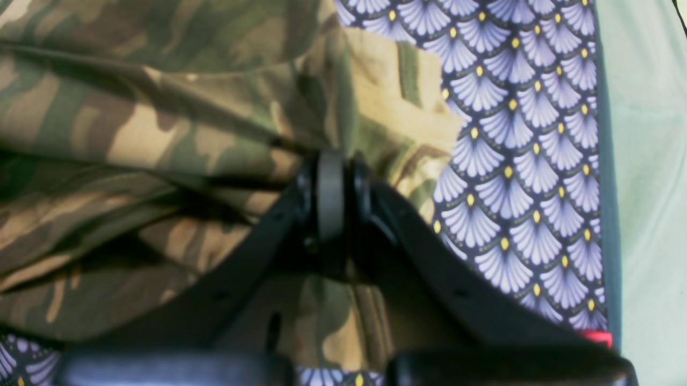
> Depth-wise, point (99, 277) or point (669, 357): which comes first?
point (99, 277)
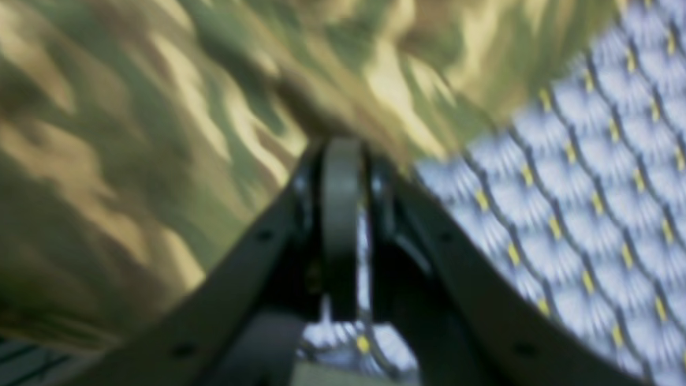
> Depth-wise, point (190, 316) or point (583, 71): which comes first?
point (190, 316)
